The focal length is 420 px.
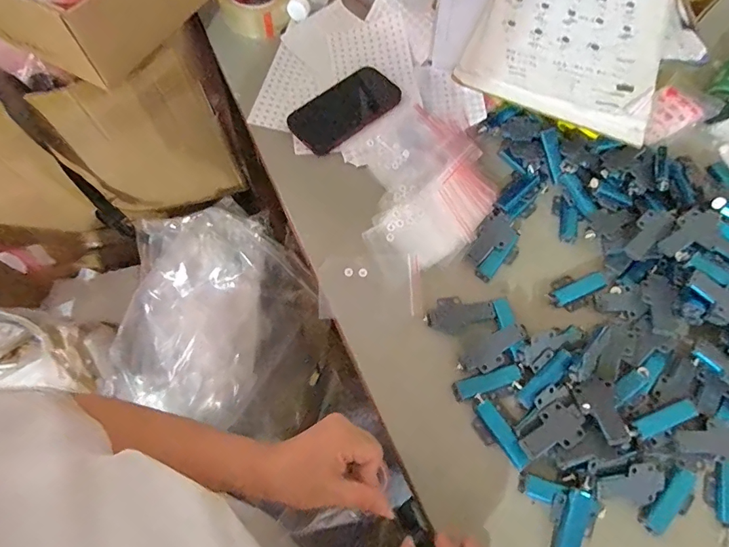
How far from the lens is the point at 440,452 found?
0.458 m

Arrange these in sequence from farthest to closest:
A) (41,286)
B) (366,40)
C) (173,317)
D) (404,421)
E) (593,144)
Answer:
(41,286) → (173,317) → (366,40) → (593,144) → (404,421)

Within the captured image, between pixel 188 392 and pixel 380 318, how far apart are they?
0.445 meters

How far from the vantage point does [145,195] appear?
81.1 cm

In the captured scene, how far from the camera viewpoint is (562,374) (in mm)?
462

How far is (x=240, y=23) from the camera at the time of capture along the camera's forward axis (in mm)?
664

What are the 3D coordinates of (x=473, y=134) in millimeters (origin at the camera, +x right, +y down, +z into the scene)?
(157, -199, 604)

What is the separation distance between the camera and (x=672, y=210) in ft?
1.759

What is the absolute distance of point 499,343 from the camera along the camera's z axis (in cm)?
47.9

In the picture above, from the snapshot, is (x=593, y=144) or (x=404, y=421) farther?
(x=593, y=144)

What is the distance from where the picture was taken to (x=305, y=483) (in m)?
0.356

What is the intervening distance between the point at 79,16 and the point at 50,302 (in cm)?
72.2

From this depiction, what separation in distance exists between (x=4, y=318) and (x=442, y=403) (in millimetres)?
688

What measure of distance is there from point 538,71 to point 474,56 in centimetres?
7.9

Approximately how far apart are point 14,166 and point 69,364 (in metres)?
0.330

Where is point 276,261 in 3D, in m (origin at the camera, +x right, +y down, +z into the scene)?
(-0.180, -0.025, 0.856)

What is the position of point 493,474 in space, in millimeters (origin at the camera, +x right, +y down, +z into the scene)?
(136, 211, 441)

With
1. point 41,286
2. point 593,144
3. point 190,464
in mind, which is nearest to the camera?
point 190,464

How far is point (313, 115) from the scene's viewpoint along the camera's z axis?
595mm

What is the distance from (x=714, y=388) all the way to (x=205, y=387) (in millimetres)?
744

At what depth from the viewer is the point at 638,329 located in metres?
0.499

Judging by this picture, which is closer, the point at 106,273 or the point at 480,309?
the point at 480,309

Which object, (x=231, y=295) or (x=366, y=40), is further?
(x=231, y=295)
